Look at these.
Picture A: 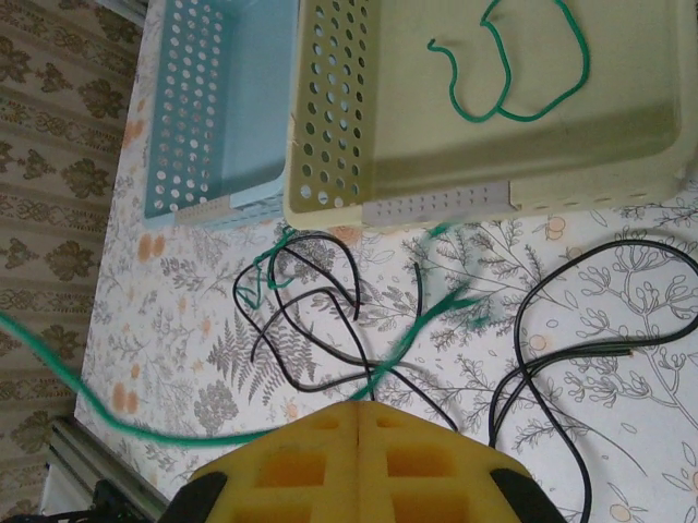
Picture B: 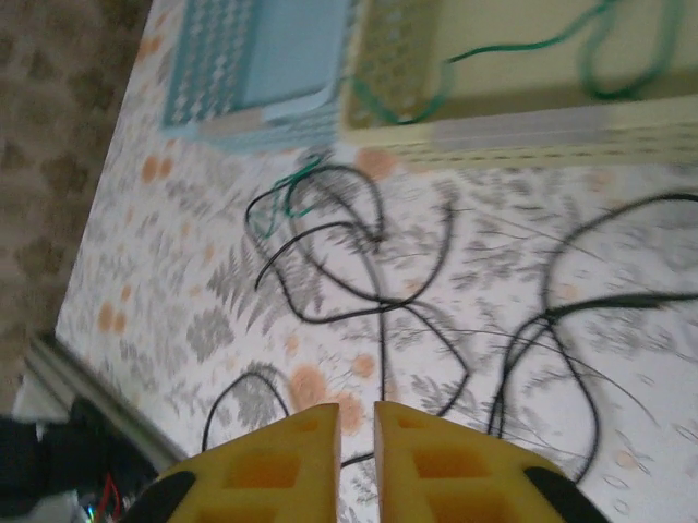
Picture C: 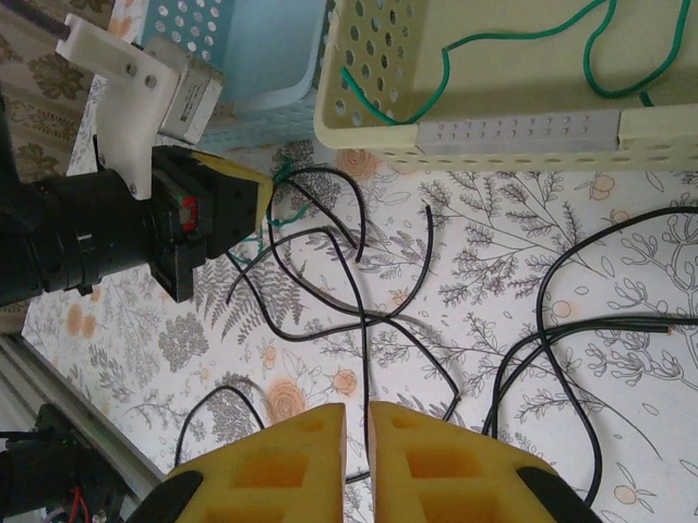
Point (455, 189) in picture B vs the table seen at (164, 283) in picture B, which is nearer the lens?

Point (455, 189) in picture B.

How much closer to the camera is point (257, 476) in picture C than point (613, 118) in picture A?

0.160 metres.

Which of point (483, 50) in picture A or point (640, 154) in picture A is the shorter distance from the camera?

Point (640, 154) in picture A.

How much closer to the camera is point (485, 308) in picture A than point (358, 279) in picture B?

0.062 metres.

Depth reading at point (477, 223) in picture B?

0.280 metres.

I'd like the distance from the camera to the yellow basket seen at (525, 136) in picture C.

0.164 metres.

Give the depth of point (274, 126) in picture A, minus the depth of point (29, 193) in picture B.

-0.219 metres.

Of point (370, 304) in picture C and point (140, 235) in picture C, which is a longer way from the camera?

Point (370, 304) in picture C.

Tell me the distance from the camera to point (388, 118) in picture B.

0.284 metres.

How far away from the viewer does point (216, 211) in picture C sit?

0.258 metres.

